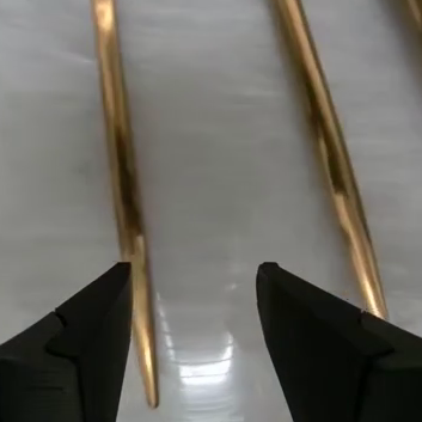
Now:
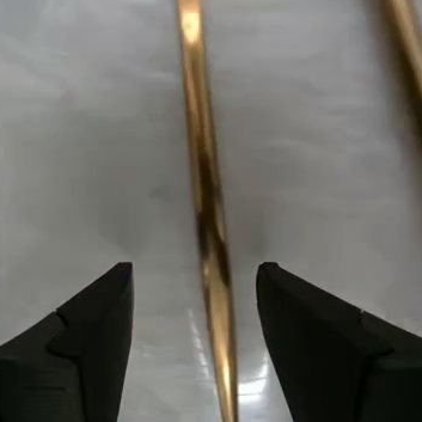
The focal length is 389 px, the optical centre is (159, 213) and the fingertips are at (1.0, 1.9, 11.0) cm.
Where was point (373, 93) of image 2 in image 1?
[272, 85]
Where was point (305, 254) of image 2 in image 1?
[217, 228]
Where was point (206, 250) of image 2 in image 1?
[129, 226]
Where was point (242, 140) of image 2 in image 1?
[156, 124]
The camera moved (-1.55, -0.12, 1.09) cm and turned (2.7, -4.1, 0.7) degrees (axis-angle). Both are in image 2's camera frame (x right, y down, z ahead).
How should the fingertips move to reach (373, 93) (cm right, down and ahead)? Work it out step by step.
Same point in image 1: (272, 85)
Lens distortion: small
Without the rotation = (272, 85) rotated by (-2.7, 4.1, -0.7) degrees = (299, 101)
Parallax in x = 299 - 373 = -74 px
Pixels from centre = 299 - 159 = 140 px
Depth = (focal length * move right - pixels from centre * move ahead) / parallax = (389 * (-1.55) - 140 * 1.09) / (-74) = (-602.95 - 152.6) / (-74) = -755.55 / (-74) = 10.2 cm
Right of the camera = (x - centre x) * depth / focal length = (373 - 159) * 10.2 / 389 = 5.6 cm
Down from the camera = (y - centre y) * depth / focal length = (93 - 213) * 10.2 / 389 = -3.1 cm
From the fingertips = (right, down, depth) - fingertips = (5.6, -3.1, 10.2) - (1.0, 1.9, 11.0) = (4.6, -5.0, -0.8) cm
Between the fingers? no
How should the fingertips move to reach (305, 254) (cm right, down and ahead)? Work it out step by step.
Same point in image 1: (217, 228)
Lens distortion: small
Without the rotation = (217, 228) rotated by (-2.7, 4.1, -0.7) degrees = (246, 246)
Parallax in x = 246 - 305 = -59 px
Pixels from centre = 246 - 159 = 87 px
Depth = (focal length * move right - pixels from centre * move ahead) / parallax = (389 * (-1.55) - 87 * 1.09) / (-59) = (-602.95 - 94.83) / (-59) = -697.78 / (-59) = 11.8 cm
Right of the camera = (x - centre x) * depth / focal length = (305 - 159) * 11.8 / 389 = 4.4 cm
Down from the camera = (y - centre y) * depth / focal length = (254 - 213) * 11.8 / 389 = 1.2 cm
From the fingertips = (right, down, depth) - fingertips = (4.4, 1.2, 11.8) - (1.0, 1.9, 11.0) = (3.4, -0.7, 0.8) cm
Between the fingers? maybe
